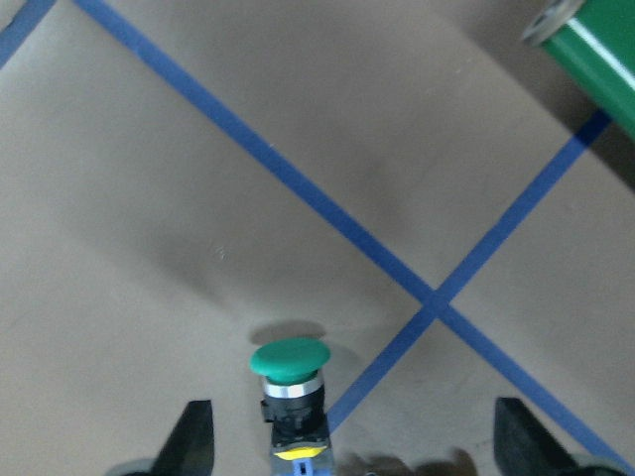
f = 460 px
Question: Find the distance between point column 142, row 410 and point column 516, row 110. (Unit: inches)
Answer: 9.6 in.

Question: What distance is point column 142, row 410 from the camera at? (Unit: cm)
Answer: 23.8 cm.

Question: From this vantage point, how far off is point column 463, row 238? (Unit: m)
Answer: 0.237 m.

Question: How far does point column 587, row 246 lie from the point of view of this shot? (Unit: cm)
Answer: 24.2 cm.

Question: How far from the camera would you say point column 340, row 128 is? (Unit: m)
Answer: 0.228 m.

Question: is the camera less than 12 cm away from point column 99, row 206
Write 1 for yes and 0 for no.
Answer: 0

